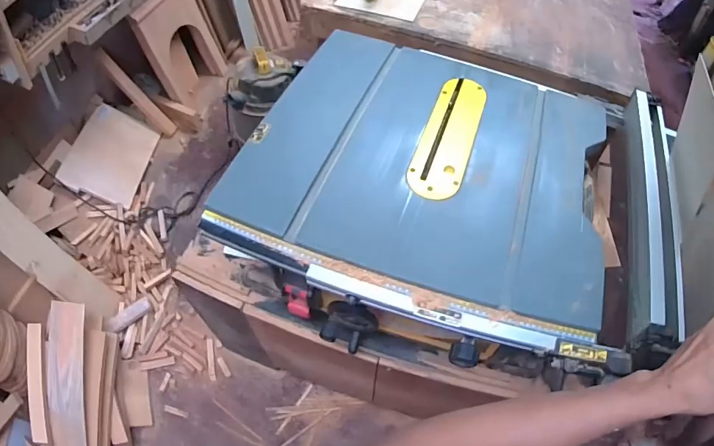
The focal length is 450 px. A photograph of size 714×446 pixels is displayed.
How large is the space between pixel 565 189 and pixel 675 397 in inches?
20.84

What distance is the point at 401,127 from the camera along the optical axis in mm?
840

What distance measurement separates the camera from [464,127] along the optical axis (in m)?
0.85

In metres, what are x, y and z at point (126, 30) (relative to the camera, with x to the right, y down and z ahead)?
(-1.101, -0.799, 1.737)

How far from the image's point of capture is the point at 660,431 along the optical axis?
1198 millimetres

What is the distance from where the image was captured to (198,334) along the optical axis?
152.3 centimetres

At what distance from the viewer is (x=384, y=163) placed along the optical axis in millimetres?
796

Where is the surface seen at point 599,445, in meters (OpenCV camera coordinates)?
(0.747, 0.782, 1.226)

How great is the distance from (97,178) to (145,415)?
3.127 ft

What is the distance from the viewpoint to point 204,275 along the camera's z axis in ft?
3.35

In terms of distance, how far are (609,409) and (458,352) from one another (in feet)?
1.11

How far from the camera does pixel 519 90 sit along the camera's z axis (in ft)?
3.02

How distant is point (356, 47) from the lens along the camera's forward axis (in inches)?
39.09

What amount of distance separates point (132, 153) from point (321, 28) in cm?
122.2

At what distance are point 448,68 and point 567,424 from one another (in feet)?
2.64

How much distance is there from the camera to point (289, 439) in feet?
4.39

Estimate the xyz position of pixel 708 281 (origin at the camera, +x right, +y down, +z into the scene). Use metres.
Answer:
(0.547, 0.116, 0.560)
